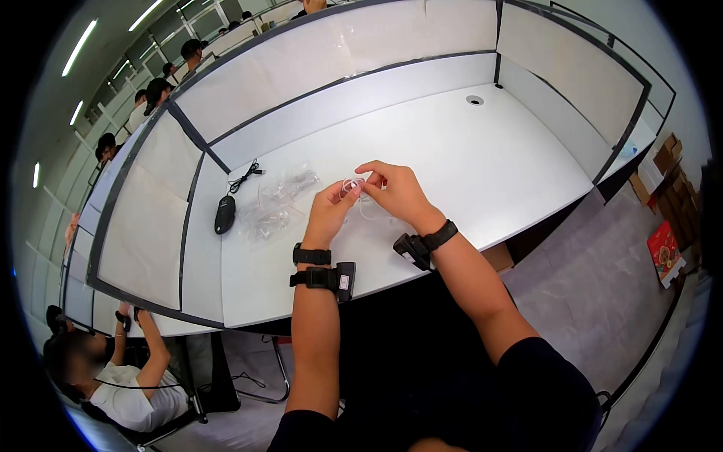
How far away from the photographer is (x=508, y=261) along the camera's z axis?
1.025 meters

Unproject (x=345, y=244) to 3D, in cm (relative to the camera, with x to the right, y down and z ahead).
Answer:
(-3.9, 5.2, 45.2)

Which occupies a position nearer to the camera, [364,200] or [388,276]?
[388,276]

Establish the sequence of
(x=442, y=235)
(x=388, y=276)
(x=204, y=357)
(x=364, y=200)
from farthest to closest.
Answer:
1. (x=204, y=357)
2. (x=364, y=200)
3. (x=388, y=276)
4. (x=442, y=235)

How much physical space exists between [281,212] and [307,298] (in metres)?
0.222

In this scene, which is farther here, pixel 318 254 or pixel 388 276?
pixel 388 276

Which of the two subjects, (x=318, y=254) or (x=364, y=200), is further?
(x=364, y=200)

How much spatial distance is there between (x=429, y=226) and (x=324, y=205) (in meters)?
0.177

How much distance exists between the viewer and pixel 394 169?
1.199ft

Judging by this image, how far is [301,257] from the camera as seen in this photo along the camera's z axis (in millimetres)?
377

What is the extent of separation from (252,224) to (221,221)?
10.6 cm

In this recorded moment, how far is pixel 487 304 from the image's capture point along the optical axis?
323 millimetres

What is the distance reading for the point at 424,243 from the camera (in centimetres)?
36.7

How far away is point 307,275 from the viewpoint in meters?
0.359

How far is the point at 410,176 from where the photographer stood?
37.6 centimetres

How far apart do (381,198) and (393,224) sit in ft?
0.312

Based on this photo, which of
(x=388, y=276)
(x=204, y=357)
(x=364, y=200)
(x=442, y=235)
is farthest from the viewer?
(x=204, y=357)

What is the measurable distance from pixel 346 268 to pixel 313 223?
0.096 metres

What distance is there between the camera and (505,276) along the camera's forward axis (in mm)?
1023

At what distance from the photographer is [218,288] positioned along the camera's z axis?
18.11 inches

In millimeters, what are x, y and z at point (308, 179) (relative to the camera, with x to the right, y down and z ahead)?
(-139, -93, 543)

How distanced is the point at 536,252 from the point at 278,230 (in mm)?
1319

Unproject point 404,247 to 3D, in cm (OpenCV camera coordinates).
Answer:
(6.5, 4.9, 37.9)
